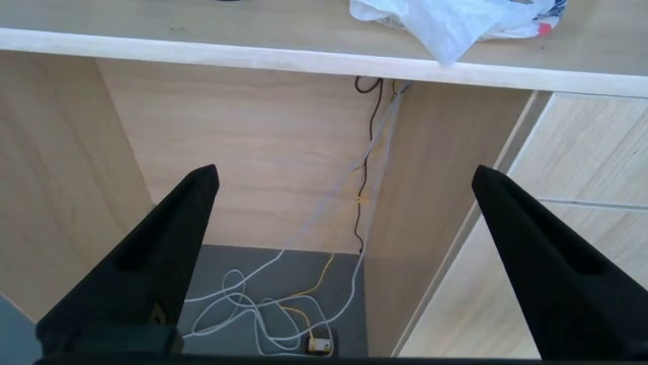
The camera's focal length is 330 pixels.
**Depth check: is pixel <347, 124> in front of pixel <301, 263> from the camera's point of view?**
yes

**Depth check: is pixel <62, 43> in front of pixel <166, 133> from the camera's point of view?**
yes

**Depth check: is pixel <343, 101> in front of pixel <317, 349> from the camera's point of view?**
yes

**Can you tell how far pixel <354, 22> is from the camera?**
32.6 cm

